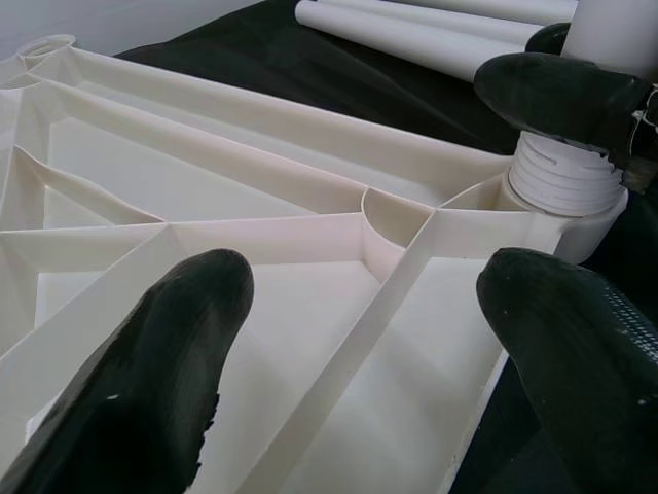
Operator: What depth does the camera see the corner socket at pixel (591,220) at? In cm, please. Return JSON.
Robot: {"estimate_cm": 19.1}
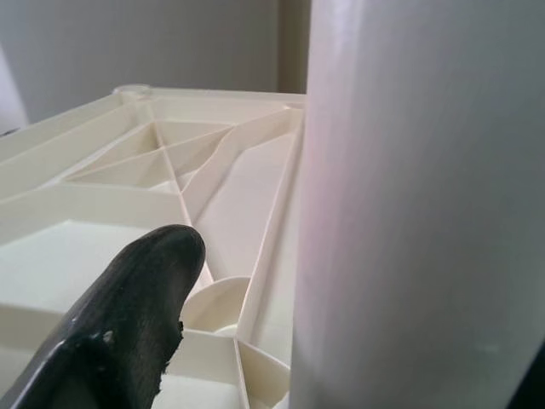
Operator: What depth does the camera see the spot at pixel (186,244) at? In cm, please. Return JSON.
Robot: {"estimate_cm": 8.5}
